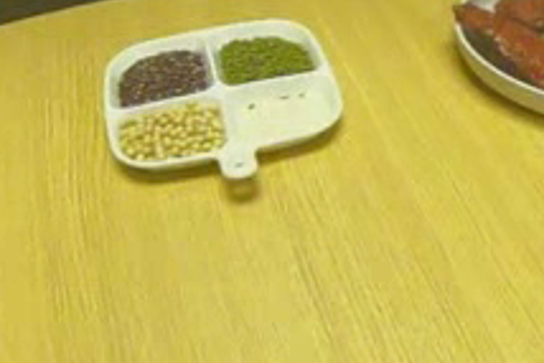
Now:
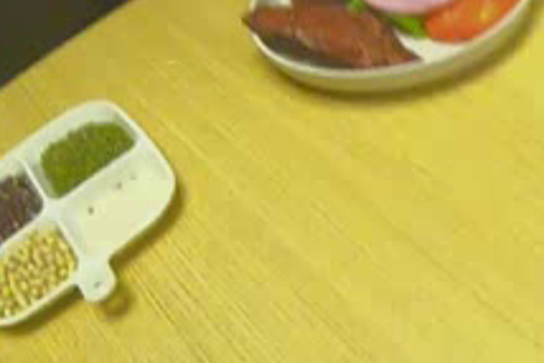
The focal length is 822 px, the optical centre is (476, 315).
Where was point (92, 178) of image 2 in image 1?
[264, 82]
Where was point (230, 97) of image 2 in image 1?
[409, 67]
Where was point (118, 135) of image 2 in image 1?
[301, 57]
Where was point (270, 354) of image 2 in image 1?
[365, 288]
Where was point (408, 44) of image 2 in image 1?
out of view
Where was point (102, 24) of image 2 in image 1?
out of view
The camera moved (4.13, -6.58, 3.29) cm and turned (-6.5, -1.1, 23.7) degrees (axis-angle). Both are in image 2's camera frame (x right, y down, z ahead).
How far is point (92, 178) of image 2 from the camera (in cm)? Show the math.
Match in image 1: (264, 82)
Lens distortion: too large to triangulate
Depth ≈ 48.3 cm
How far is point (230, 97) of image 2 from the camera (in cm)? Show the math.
Match in image 1: (409, 67)
Lens distortion: too large to triangulate
Depth ≈ 53.5 cm
